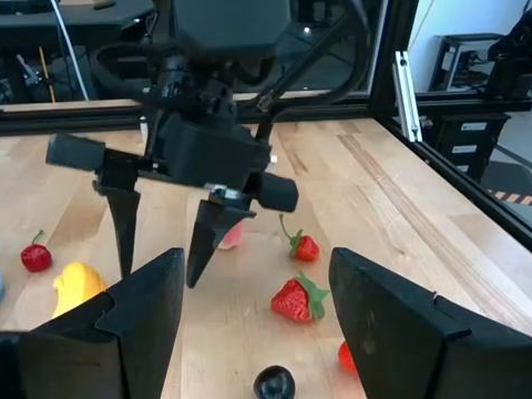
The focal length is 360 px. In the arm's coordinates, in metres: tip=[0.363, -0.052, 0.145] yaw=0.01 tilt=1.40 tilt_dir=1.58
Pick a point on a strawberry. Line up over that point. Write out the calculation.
Strawberry: at (296, 303)
Spot straight below the gripper: below the image
Gap right in the image ≈ 0.039 m
Gap up in the image ≈ 0.111 m
Image right, in the arm's axes = (cos(yaw), sin(yaw)) = (cos(0.01), sin(0.01)) = (1.000, 0.010)
Image up, in the arm's axes = (-sin(yaw), cos(yaw)) = (-0.010, 1.000)
Move = gap right * image right + gap up * image up = 0.039 * (1.000, 0.010) + 0.111 * (-0.010, 1.000) = (0.038, 0.111) m
Target = tip + move = (0.363, -0.052) + (0.038, 0.111) = (0.401, 0.059) m
Length of the move = sqrt(0.038^2 + 0.111^2) = 0.117 m
Lined up to begin with (within 0.02 m)? 0.117 >= 0.02, so no
